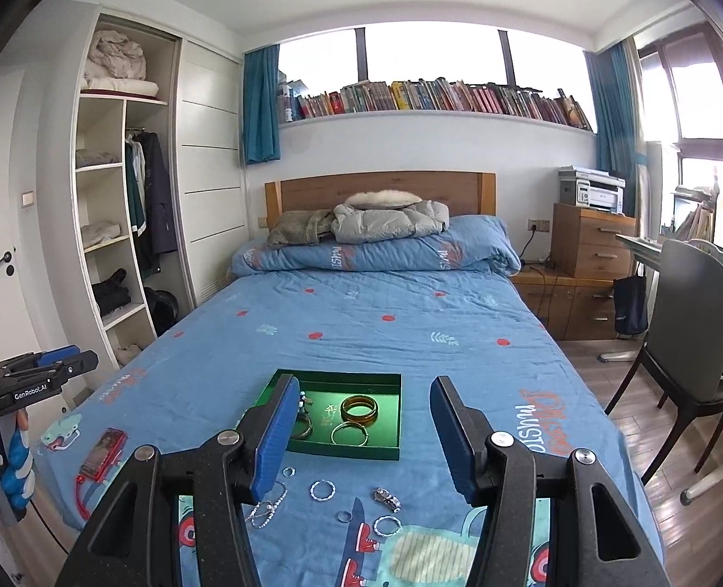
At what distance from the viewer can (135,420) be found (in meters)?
0.521

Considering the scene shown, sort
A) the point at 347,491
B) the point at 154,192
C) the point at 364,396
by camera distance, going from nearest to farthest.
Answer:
1. the point at 347,491
2. the point at 364,396
3. the point at 154,192

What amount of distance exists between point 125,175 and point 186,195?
1.376 ft

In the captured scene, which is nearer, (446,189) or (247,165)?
(446,189)

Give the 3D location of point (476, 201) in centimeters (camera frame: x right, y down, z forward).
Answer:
(73.3, -59.6, 173.6)

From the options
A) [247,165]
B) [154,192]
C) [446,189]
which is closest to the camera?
[154,192]

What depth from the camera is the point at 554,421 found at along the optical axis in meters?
0.470

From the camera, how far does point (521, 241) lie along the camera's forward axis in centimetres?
182.2

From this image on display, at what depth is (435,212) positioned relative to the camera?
1515 mm

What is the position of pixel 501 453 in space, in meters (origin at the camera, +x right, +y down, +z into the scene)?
(0.039, 0.044, 0.067)

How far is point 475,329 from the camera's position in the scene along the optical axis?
2.901 ft

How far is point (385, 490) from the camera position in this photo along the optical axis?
0.387 meters

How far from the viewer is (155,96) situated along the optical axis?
1160 millimetres

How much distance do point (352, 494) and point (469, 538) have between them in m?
0.193

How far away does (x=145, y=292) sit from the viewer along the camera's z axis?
1385 mm

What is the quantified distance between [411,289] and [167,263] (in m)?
1.444

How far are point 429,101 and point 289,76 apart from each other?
1160 millimetres

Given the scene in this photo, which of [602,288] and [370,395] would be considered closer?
[370,395]

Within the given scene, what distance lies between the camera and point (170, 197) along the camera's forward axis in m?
1.382

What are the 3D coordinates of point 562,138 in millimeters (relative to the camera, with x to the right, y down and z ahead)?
(1376, -1087, 1492)

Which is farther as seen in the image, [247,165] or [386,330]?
[247,165]

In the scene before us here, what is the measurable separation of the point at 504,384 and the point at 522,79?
219.5 centimetres

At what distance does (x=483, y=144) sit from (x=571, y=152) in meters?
0.679
